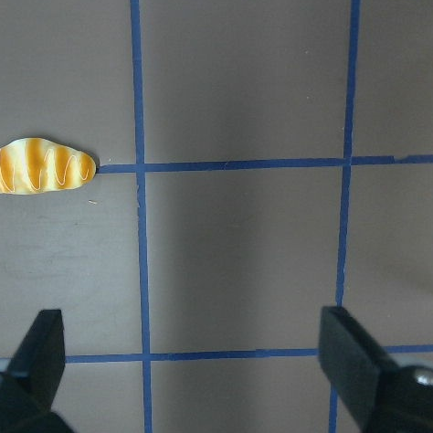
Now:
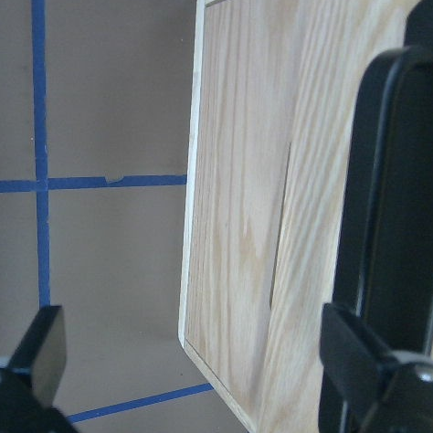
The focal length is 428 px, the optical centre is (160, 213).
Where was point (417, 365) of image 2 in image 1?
on the gripper
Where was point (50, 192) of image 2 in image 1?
[352, 167]
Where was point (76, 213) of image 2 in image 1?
[370, 183]
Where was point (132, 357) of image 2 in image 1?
[407, 306]
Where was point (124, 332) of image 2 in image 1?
[401, 283]
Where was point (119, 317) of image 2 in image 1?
[398, 270]
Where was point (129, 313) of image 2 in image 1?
[406, 268]
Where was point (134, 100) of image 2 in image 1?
[419, 97]
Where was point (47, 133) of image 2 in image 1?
[354, 124]
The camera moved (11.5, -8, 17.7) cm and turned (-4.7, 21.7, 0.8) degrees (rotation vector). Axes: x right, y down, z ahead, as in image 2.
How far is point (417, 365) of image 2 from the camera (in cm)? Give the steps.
In image 1: it moves with the camera, so can't triangulate
Estimated depth ≈ 10.7 cm
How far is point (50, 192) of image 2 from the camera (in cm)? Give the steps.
In image 1: (352, 167)
Lens distortion: small
Corrected for the turn = (352, 167) rotated by (4.7, -21.7, -0.8) degrees = (179, 135)
Shift in x = 179 − 50 = 129 px
Pixels from centre = 179 − 160 = 19 px
Depth = (focal length × move right − pixels from centre × move ahead) ÷ shift = (428 × 11.5 − 19 × 17.7) ÷ 129 = (4922 − 336.3) ÷ 129 = 4585.7 ÷ 129 = 35.5 cm
